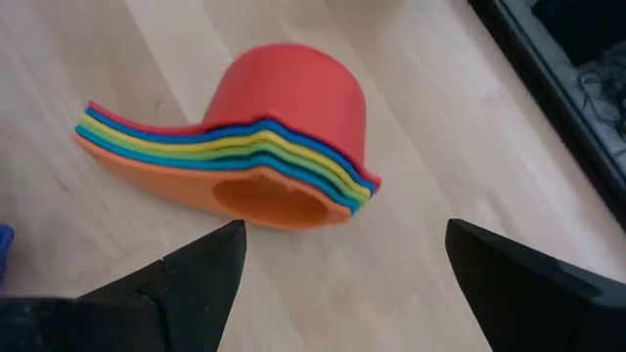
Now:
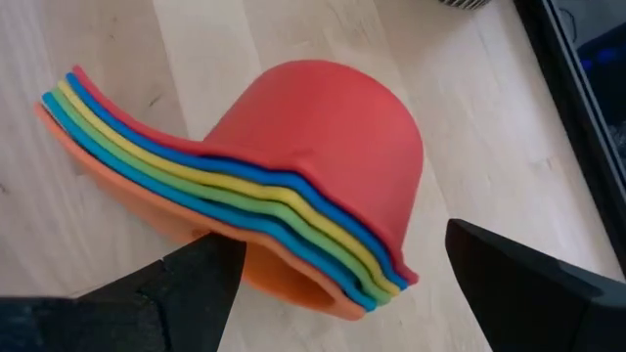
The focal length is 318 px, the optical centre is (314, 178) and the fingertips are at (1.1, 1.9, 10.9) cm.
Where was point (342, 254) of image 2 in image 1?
[319, 169]
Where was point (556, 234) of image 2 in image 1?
[518, 155]
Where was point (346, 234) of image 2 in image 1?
[317, 154]
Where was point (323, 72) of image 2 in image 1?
[278, 51]
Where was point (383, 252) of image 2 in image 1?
[348, 163]
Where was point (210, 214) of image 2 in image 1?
[220, 168]
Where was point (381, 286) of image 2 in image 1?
[355, 189]
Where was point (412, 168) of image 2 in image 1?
[358, 105]
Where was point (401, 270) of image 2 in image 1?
[365, 175]
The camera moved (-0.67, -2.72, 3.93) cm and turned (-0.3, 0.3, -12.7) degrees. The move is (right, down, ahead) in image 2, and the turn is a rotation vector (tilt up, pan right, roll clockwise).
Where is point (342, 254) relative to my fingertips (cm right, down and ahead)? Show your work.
Match in image 1: (319, 169)
Lens distortion: small
Without the rotation = (319, 169) rotated by (0.3, -0.3, 12.7) degrees = (319, 168)
Shift in y = 168 - 254 = -86 px
Pixels from centre = 168 - 178 = -10 px
Depth = (focal length · move down - pixels from centre · move ahead) / shift = (318 · (-2.72) - (-10) · 3.93) / (-86) = (-864.96 - (-39.3)) / (-86) = -825.66 / (-86) = 9.6 cm
Right of the camera = (x - centre x) · depth / focal length = (342 - 314) · 9.6 / 318 = 0.8 cm
Down from the camera = (y - centre y) · depth / focal length = (254 - 178) · 9.6 / 318 = 2.3 cm
From the fingertips = (right, down, depth) - fingertips = (0.8, 2.3, 9.6) - (1.1, 1.9, 10.9) = (-0.3, 0.4, -1.3) cm
Between the fingers? yes
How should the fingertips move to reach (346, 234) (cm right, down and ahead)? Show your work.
Match in image 1: (317, 154)
Lens distortion: small
Without the rotation = (317, 154) rotated by (0.3, -0.3, 12.7) degrees = (321, 153)
Shift in y = 153 - 234 = -81 px
Pixels from centre = 153 - 178 = -25 px
Depth = (focal length · move down - pixels from centre · move ahead) / shift = (318 · (-2.72) - (-25) · 3.93) / (-81) = (-864.96 - (-98.25)) / (-81) = -766.71 / (-81) = 9.5 cm
Right of the camera = (x - centre x) · depth / focal length = (346 - 314) · 9.5 / 318 = 1.0 cm
Down from the camera = (y - centre y) · depth / focal length = (234 - 178) · 9.5 / 318 = 1.7 cm
From the fingertips = (right, down, depth) - fingertips = (1.0, 1.7, 9.5) - (1.1, 1.9, 10.9) = (-0.1, -0.2, -1.4) cm
Between the fingers? yes
